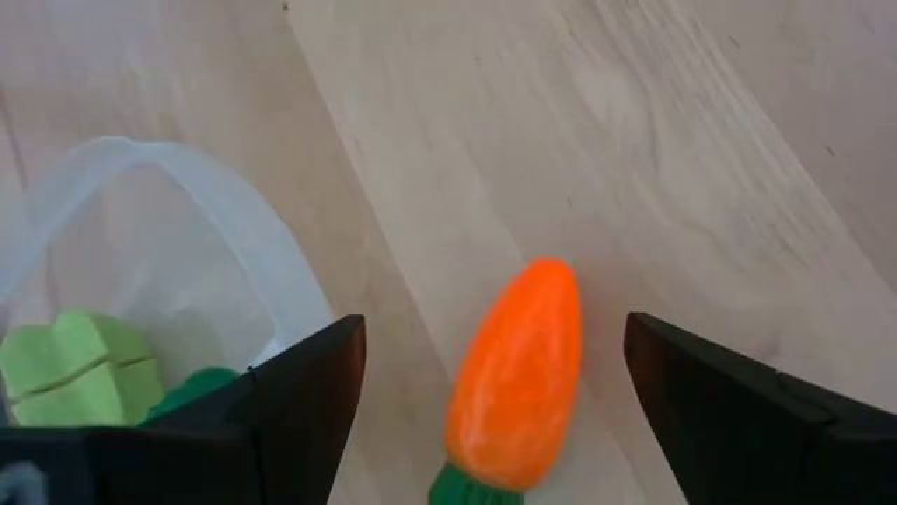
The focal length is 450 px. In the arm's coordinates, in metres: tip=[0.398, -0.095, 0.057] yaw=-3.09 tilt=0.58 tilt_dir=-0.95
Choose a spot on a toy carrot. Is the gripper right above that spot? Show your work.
Toy carrot: at (515, 387)
Spot straight below the gripper: (518, 327)
Offset right in the image: about -0.001 m
Offset up in the image: about -0.018 m
Image right, in the arm's axes = (cos(yaw), sin(yaw)) = (cos(-3.09), sin(-3.09)) = (-0.999, -0.052)
Image up, in the arm's axes = (-sin(yaw), cos(yaw)) = (0.052, -0.999)
Move = offset right * image right + offset up * image up = -0.001 * (-0.999, -0.052) + (-0.018) * (0.052, -0.999) = (0.000, 0.018) m
Goal = tip + move = (0.398, -0.095) + (0.000, 0.018) = (0.398, -0.077) m
Distance to move = sqrt(0.000^2 + 0.018^2) = 0.018 m
Lined up (within 0.02 m)? 0.018 < 0.02, so yes
